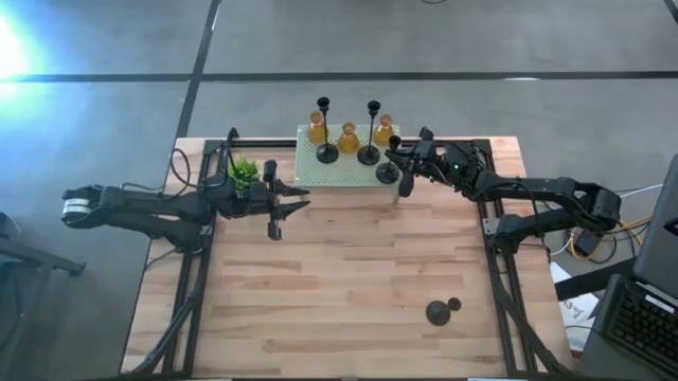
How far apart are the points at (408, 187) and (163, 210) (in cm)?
56.5
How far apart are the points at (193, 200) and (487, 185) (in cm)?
68.5
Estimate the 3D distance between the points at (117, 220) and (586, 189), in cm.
104.1
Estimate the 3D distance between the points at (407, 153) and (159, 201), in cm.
60.5
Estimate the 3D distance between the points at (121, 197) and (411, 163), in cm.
67.3
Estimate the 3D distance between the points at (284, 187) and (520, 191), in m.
0.530
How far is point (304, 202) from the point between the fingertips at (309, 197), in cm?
2.0
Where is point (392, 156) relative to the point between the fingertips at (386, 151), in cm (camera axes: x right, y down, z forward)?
1.4, 1.3, -1.9
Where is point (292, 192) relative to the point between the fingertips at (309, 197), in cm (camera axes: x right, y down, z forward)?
-3.9, -1.2, -0.3
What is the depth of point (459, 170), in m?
0.791
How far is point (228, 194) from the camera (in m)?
0.708
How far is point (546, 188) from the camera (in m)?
0.711
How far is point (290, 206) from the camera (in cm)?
77.6
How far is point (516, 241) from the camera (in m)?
0.898
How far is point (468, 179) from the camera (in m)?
0.804
